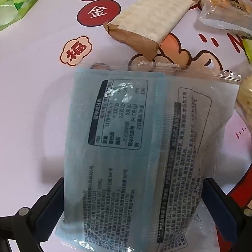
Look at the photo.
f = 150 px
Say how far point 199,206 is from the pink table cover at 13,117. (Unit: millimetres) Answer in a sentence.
The distance is about 191 mm.
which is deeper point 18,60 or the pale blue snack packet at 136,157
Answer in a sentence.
Point 18,60 lies farther out.
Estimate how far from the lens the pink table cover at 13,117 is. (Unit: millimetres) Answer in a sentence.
That's 133 mm.
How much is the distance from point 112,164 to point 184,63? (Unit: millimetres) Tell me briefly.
Straight line: 111 mm.
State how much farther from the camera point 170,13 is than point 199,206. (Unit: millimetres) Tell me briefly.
46 mm farther.
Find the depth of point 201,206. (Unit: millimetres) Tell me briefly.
Roughly 81 mm.
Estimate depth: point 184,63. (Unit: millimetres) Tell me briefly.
Approximately 126 mm.
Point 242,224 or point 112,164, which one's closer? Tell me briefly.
Point 242,224, I think.
